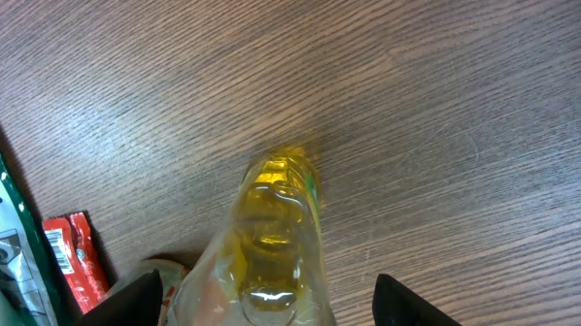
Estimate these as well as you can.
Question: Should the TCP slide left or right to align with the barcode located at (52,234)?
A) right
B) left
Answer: B

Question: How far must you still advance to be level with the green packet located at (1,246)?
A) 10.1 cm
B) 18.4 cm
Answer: A

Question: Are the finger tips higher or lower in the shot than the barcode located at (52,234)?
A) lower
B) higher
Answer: A

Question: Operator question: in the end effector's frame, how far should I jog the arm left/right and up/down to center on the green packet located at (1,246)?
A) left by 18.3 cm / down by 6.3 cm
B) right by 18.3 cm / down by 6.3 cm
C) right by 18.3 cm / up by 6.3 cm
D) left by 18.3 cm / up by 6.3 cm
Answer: A

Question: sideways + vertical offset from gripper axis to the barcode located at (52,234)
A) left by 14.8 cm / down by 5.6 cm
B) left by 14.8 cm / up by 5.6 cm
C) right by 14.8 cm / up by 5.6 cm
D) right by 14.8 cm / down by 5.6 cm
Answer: A

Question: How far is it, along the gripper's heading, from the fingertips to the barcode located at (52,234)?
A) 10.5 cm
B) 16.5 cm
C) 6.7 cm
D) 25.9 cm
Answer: A

